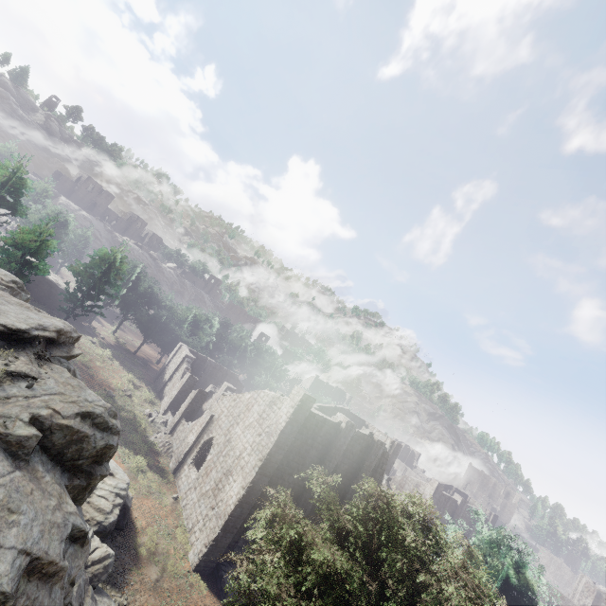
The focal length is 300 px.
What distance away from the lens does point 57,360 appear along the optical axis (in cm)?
962

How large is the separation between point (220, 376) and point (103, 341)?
17422mm

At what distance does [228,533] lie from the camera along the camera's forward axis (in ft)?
63.9

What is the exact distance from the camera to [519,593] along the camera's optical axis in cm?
2094

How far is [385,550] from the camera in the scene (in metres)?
11.0

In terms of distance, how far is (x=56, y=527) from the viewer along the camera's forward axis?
537 centimetres

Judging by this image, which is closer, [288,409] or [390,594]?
[390,594]

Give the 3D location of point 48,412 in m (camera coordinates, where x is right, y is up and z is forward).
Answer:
(-5.79, -2.49, 6.90)

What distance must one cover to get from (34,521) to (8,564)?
3.43ft

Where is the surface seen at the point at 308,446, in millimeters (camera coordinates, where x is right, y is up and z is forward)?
(379, -10453, 22078)

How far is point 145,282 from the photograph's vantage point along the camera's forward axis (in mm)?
49875

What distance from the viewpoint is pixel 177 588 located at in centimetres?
1691

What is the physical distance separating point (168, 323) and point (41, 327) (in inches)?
1741

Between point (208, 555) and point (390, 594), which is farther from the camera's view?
point (208, 555)

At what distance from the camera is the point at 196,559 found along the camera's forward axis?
1902 centimetres

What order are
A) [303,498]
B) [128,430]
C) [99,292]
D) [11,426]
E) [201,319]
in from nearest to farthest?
[11,426], [303,498], [128,430], [99,292], [201,319]

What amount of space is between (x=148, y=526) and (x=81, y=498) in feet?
48.7

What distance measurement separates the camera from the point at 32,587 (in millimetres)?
4535

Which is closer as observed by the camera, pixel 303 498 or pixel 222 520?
pixel 222 520

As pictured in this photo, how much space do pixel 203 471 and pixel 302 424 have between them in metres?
9.76

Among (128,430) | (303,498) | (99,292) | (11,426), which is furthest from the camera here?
(99,292)

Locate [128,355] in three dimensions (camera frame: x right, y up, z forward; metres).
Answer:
(-26.86, -8.08, 46.59)

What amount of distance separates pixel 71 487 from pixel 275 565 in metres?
10.4
